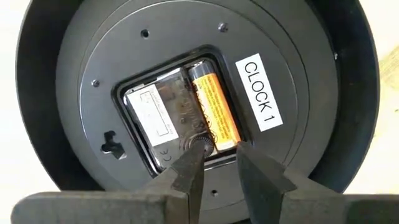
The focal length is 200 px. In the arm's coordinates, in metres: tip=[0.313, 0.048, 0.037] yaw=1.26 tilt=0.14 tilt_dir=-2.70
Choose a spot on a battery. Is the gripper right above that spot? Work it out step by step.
Battery: at (214, 112)
Where the gripper would land: (219, 148)
Error right in the picture ≈ -0.003 m
Error up in the picture ≈ 0.021 m
Picture right, in the arm's axes = (cos(yaw), sin(yaw)) = (cos(1.26), sin(1.26)) = (0.306, 0.952)
Picture up, in the arm's axes = (-sin(yaw), cos(yaw)) = (-0.952, 0.306)
Move = error right * picture right + error up * picture up = -0.003 * (0.306, 0.952) + 0.021 * (-0.952, 0.306) = (-0.021, 0.004) m
Target = tip + move = (0.313, 0.048) + (-0.021, 0.004) = (0.292, 0.052) m
Distance to move = sqrt((-0.021)^2 + 0.004^2) = 0.021 m
Lined up (within 0.02 m)? 0.021 >= 0.02, so no
